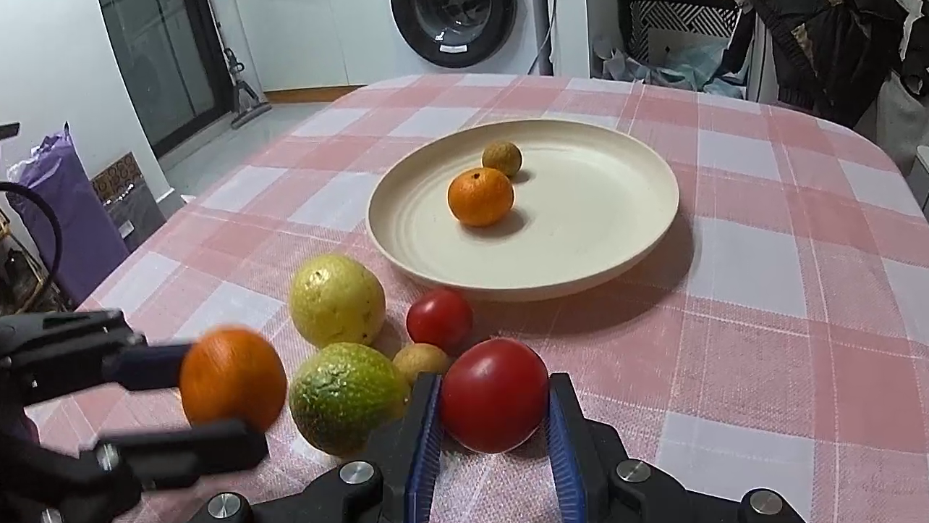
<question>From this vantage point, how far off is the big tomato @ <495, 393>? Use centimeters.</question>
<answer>The depth is 10.6 centimeters.</answer>
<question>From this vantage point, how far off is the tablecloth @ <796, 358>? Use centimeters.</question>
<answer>The depth is 17.8 centimeters.</answer>
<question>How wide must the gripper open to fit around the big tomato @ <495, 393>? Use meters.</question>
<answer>I'd put it at 0.027 meters.</answer>
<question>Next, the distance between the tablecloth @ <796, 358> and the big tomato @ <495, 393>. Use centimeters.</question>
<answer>I'd say 16.5 centimeters.</answer>
